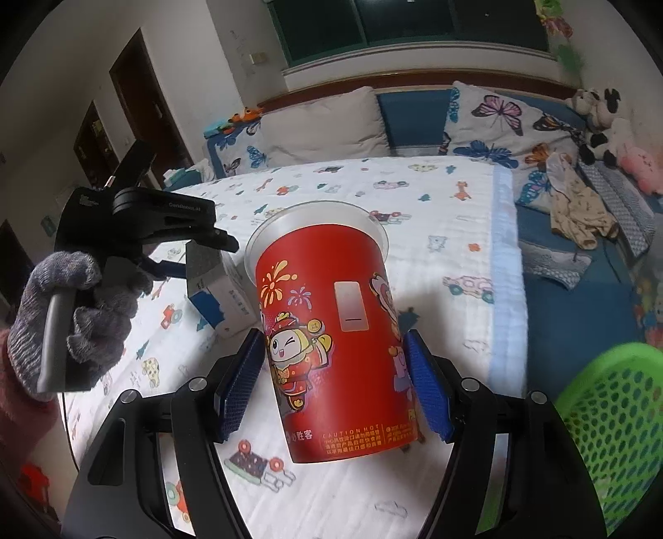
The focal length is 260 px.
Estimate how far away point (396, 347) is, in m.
0.101
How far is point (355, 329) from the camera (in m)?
0.096
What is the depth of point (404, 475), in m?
0.113
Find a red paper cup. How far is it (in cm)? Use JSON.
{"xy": [314, 263], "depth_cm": 11.0}
